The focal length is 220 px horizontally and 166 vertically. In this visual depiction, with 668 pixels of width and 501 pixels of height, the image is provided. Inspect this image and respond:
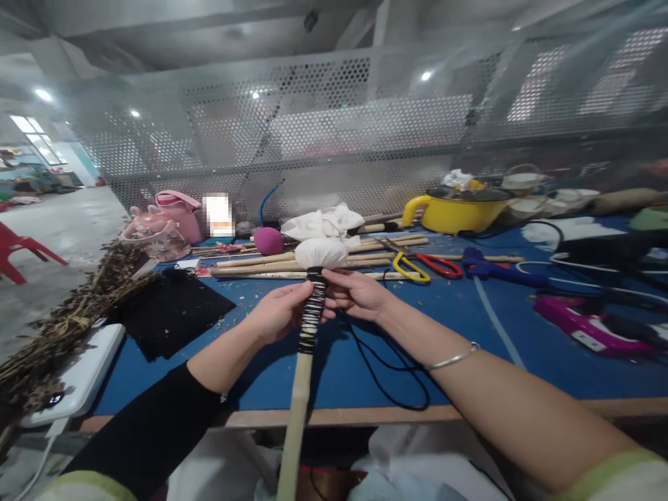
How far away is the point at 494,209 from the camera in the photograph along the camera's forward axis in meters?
0.65

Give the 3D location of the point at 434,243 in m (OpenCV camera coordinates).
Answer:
(0.238, -0.025, 0.636)

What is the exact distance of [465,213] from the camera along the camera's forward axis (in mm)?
638

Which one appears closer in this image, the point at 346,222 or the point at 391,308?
the point at 391,308

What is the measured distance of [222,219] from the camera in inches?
23.66

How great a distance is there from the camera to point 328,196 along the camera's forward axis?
677 mm

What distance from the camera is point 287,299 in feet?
0.89

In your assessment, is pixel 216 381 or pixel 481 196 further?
pixel 481 196

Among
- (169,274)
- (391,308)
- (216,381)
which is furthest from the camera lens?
(169,274)

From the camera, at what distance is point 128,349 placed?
0.880 feet

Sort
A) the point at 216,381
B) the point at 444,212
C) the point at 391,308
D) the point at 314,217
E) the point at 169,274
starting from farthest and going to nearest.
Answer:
the point at 444,212 > the point at 314,217 > the point at 169,274 > the point at 391,308 > the point at 216,381

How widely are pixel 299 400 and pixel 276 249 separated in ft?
1.26

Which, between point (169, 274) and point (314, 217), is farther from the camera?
point (314, 217)

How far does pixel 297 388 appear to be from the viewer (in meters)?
0.24

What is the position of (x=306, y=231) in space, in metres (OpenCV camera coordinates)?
(-0.070, -0.063, 0.551)

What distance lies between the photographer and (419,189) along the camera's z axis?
728 mm

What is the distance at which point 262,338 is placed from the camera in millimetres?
253

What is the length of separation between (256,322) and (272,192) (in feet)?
1.65

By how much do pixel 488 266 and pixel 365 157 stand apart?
42.8 centimetres

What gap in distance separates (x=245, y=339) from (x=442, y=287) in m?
0.38

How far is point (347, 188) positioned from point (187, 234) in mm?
505

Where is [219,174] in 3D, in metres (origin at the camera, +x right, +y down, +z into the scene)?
(-0.312, -0.280, 0.541)

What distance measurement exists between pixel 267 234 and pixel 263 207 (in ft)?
0.56
